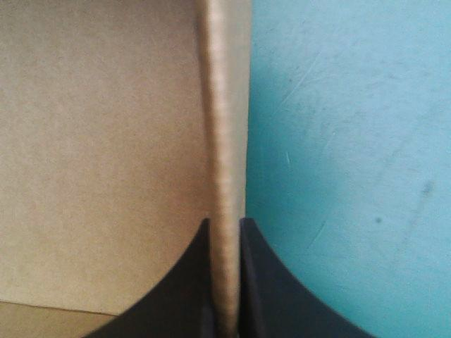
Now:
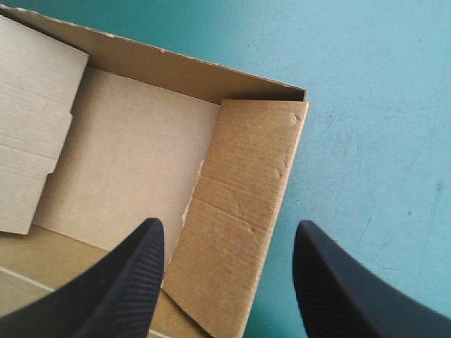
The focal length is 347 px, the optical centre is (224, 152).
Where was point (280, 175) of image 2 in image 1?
moved
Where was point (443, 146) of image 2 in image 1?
[446, 134]
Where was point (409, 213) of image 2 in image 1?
[378, 221]
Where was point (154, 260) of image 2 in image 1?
on the gripper
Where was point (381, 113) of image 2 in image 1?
[363, 78]
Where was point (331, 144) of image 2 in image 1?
[286, 119]
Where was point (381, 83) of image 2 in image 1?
[371, 32]
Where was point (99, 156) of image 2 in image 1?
out of view
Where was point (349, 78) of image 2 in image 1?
[323, 22]
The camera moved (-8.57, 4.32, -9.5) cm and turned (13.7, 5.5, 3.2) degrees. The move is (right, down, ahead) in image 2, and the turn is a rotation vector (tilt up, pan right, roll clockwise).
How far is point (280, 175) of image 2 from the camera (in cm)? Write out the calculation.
Same point in image 1: it moved, so can't triangulate
Depth by eye ~ 23.2 cm
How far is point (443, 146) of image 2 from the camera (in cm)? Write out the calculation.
Same point in image 1: (446, 134)
Lens distortion: small
Without the rotation = (446, 134) rotated by (-13.7, -5.5, -3.2) degrees = (405, 205)
Disparity in y = 205 - 146 = 59 px
Pixels from centre = 205 - 152 = 53 px
Depth = (focal length * move down - pixels from centre * move ahead) / disparity = (347 * 4.32 - 53 * (-9.5)) / 59 = (1499.04 - (-503.5)) / 59 = 2002.54 / 59 = 33.9 cm
